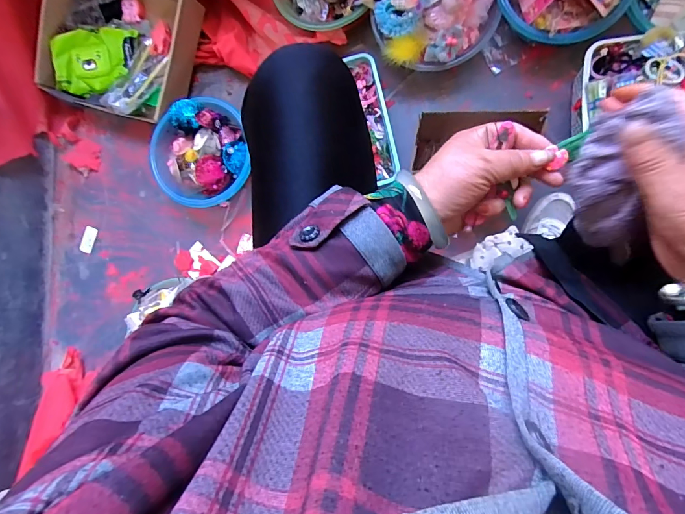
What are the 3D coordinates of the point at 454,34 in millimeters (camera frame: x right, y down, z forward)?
(200, -397, 671)

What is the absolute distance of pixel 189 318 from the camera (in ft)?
0.900

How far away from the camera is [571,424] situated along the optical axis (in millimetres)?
164

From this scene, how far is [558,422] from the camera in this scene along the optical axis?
164mm

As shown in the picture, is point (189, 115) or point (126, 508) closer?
point (126, 508)

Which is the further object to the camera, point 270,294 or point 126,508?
point 270,294

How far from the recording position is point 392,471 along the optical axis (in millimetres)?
142

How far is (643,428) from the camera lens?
0.172 metres

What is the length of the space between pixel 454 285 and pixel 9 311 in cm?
96.4

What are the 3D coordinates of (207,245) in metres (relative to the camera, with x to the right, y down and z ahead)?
(-0.303, -0.026, 0.845)

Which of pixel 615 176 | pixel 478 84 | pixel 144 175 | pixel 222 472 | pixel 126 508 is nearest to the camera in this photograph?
pixel 126 508

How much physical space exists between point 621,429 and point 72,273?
1079 millimetres

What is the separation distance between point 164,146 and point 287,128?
0.537m

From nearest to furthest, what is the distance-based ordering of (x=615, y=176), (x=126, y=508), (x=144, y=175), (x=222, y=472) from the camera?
(x=126, y=508)
(x=222, y=472)
(x=615, y=176)
(x=144, y=175)

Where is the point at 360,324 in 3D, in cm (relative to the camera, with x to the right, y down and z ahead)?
(1.0, 3.8, 21.0)

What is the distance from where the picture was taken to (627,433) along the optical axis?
6.48 inches

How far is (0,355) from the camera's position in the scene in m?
0.792

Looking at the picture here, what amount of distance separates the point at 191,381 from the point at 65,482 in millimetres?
87

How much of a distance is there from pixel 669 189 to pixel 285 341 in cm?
25.0

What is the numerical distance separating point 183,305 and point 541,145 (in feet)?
1.020

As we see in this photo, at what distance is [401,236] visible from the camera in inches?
11.74

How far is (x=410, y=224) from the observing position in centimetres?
29.6

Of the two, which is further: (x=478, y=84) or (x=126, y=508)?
(x=478, y=84)
